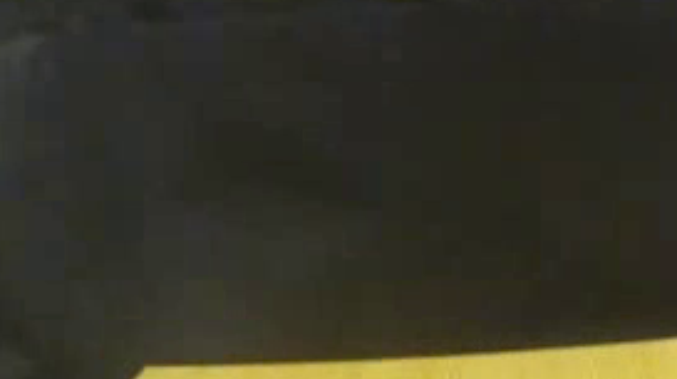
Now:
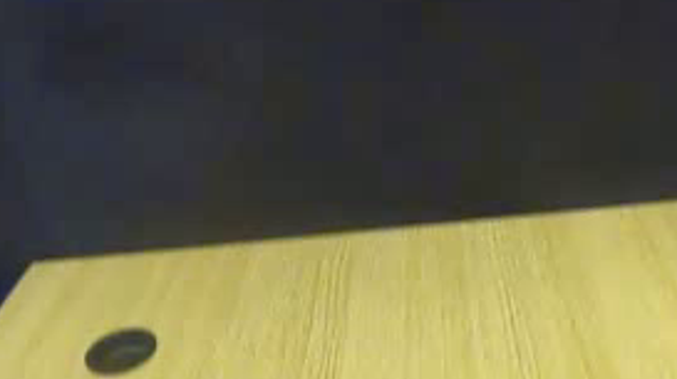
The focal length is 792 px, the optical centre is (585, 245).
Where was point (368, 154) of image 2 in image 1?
[483, 274]
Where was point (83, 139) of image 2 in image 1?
[215, 246]
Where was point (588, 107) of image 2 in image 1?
out of view
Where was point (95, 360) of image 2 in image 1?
out of view
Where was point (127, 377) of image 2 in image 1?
out of view
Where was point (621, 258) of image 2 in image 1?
out of view
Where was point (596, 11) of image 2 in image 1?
out of view
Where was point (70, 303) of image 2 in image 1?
out of view
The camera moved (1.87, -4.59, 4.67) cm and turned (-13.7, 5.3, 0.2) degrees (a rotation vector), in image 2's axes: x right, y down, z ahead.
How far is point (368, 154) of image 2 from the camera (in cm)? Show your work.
Match in image 1: (483, 274)
Lens distortion: too large to triangulate
Estimated depth: about 54.5 cm
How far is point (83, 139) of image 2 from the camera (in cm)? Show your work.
Match in image 1: (215, 246)
Lens distortion: too large to triangulate
Estimated depth: about 48.7 cm
